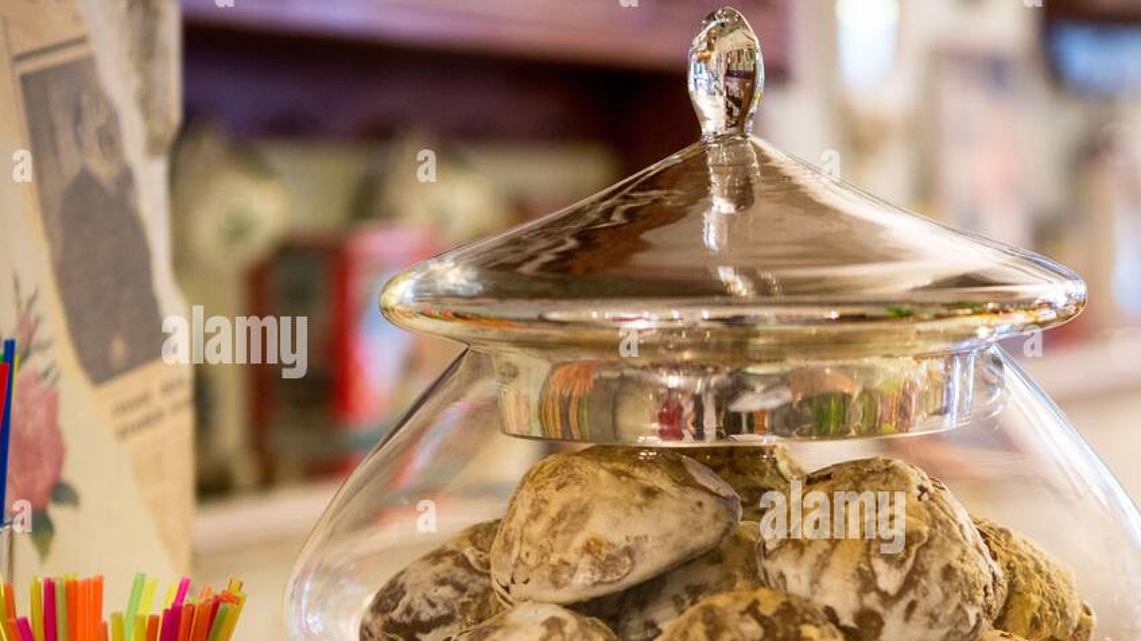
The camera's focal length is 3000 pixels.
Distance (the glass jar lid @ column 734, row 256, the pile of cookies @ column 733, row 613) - 112 mm.
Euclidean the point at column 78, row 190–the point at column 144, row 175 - 62 mm.
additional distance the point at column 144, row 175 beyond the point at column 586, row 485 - 341 mm.
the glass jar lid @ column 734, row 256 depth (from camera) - 926 mm.
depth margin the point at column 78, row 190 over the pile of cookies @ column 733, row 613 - 306 mm.
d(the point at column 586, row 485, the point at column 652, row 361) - 44 mm.
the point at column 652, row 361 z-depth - 938 mm.
